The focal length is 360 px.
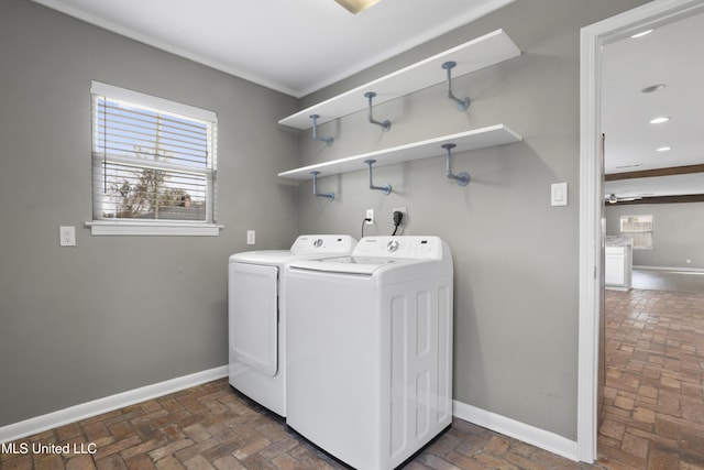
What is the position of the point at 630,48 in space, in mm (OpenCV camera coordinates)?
(1847, -1231, 2355)

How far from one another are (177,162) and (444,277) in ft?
6.39

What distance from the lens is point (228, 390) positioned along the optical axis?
95.4 inches

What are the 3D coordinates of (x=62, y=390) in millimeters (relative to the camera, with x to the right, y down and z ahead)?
(-1607, 860, 1972)

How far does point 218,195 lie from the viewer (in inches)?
103

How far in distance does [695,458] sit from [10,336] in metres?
3.42

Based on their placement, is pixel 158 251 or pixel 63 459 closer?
pixel 63 459

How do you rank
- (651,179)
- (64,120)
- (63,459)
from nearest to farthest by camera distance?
(63,459) < (64,120) < (651,179)

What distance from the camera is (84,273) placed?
2.05 m

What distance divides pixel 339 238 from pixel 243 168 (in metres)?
0.97

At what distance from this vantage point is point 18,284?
1.84 meters

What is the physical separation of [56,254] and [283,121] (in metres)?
1.70

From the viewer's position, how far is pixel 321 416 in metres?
1.68

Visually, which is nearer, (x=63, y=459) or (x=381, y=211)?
(x=63, y=459)

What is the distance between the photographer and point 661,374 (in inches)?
105

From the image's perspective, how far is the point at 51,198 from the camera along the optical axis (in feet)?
6.35

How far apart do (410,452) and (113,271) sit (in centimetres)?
196

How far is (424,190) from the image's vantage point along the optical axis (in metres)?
2.24

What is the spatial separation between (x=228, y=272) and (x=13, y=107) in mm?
1477

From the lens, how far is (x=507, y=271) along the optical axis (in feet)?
6.19

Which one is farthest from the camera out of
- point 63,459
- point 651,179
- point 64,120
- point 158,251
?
point 651,179

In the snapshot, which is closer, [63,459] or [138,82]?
[63,459]

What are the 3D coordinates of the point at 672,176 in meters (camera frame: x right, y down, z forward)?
(5.94, -1.08, 6.59)
